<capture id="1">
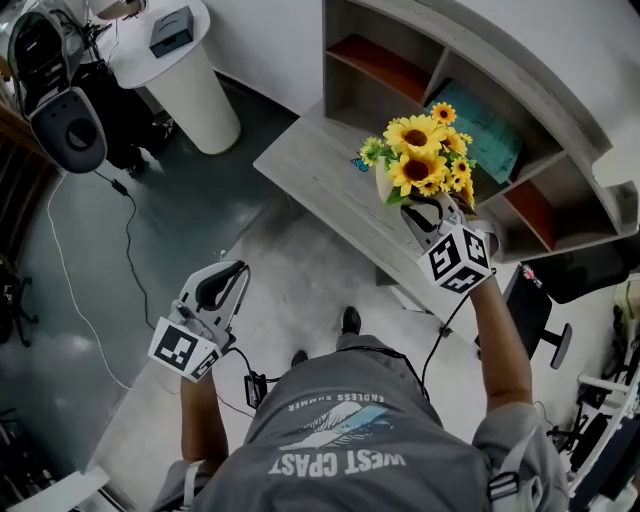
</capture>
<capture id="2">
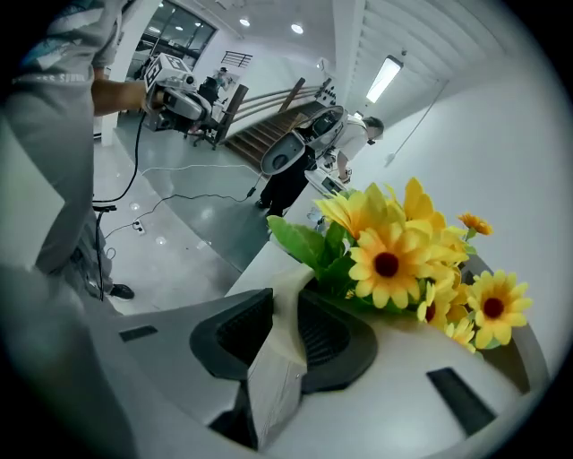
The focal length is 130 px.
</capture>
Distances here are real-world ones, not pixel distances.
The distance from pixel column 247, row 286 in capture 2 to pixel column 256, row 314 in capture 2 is 44.4 centimeters.
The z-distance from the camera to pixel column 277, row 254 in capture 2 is 62.8 centimeters.
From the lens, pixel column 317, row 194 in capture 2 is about 91.7 centimeters away.
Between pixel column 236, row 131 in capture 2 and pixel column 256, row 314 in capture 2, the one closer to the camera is pixel column 256, row 314 in capture 2.
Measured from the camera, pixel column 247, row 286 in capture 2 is 45.4 centimeters away.
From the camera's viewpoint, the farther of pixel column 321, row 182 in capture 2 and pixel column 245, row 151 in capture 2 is pixel column 245, row 151 in capture 2.
